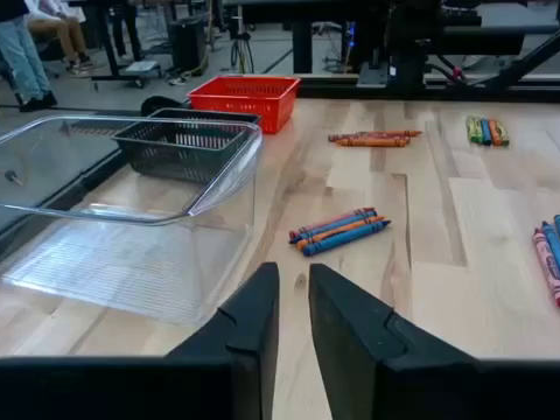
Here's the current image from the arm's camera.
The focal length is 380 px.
> From the camera's perspective, is 'to the left of the pink crayon at (x=555, y=285)' a wrong description of where the red crayon at (x=307, y=228) is?
no
> An arm moving in from the image's right side grabs the first object it reaches horizontally. Which is it, the red crayon at (x=307, y=228) or the pink crayon at (x=555, y=285)?
the pink crayon
